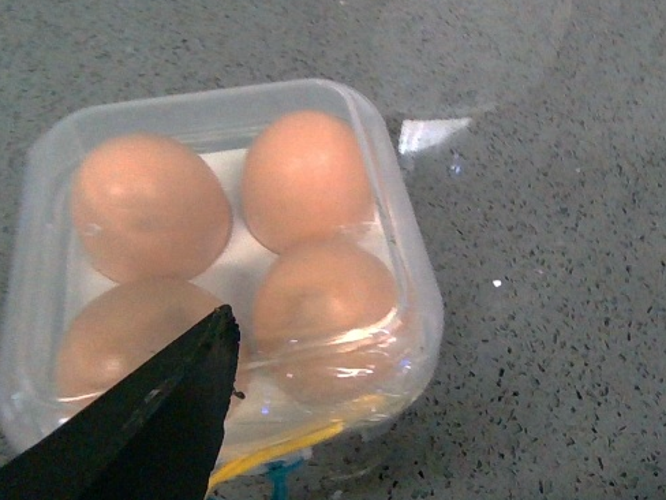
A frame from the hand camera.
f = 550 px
### Annotating this image, I draw a line starting at the egg at x=149, y=202 and ending at the gripper. Does it head left or right?
right

### Is the box at x=55, y=279 closer to the left or right edge of the photo?
left

